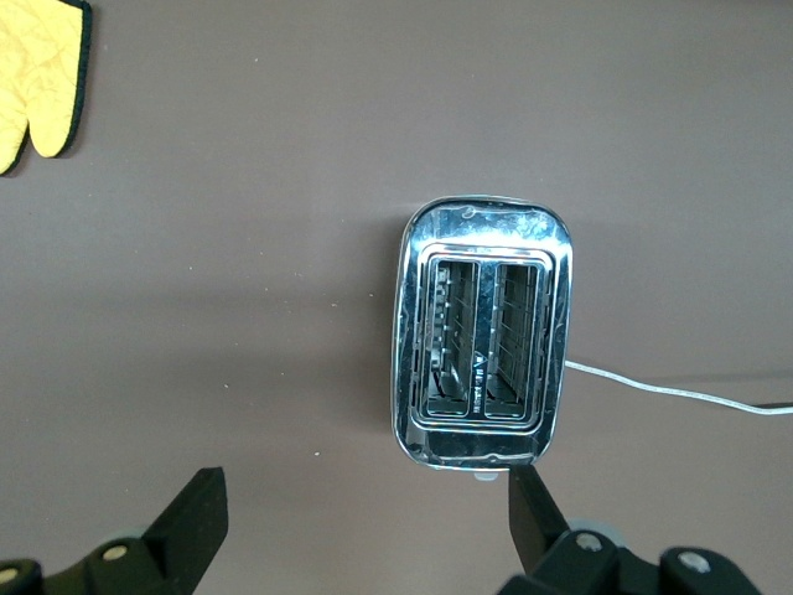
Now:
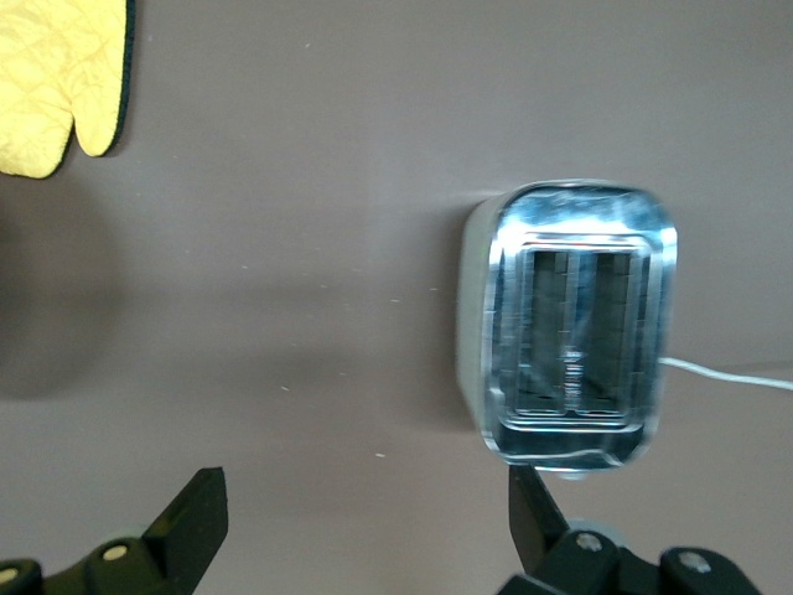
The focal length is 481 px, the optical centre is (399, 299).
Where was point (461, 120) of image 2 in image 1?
[401, 135]
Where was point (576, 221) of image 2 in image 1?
[482, 234]
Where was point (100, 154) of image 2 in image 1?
[53, 155]
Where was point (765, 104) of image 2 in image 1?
[687, 131]
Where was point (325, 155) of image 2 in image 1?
[270, 164]
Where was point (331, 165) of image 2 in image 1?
[276, 174]
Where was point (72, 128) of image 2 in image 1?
[26, 129]
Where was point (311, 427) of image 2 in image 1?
[251, 424]
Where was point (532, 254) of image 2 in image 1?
[442, 264]
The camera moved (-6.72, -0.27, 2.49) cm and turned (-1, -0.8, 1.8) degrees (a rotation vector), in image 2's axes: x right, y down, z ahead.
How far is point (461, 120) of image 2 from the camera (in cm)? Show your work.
In image 1: (401, 135)
Lens distortion: small
With the camera's turn undone = (401, 135) rotated by (1, 0.8, -1.8) degrees = (402, 125)
Parallax in x = 402 − 461 = -59 px
Pixels from centre = 402 − 399 = 3 px
Depth = (focal length × move right − pixels from centre × move ahead) ÷ parallax = (481 × (-6.72) − 3 × 2.49) ÷ (-59) = (-3232.32 − 7.47) ÷ (-59) = -3239.79 ÷ (-59) = 54.9 cm
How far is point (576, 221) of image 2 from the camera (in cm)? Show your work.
In image 1: (482, 234)
Lens distortion: small
With the camera's turn undone = (482, 234) rotated by (1, 0.8, -1.8) degrees = (487, 223)
Parallax in x = 487 − 576 = -89 px
Pixels from centre = 487 − 399 = 88 px
Depth = (focal length × move right − pixels from centre × move ahead) ÷ parallax = (481 × (-6.72) − 88 × 2.49) ÷ (-89) = (-3232.32 − 219.12) ÷ (-89) = -3451.44 ÷ (-89) = 38.8 cm
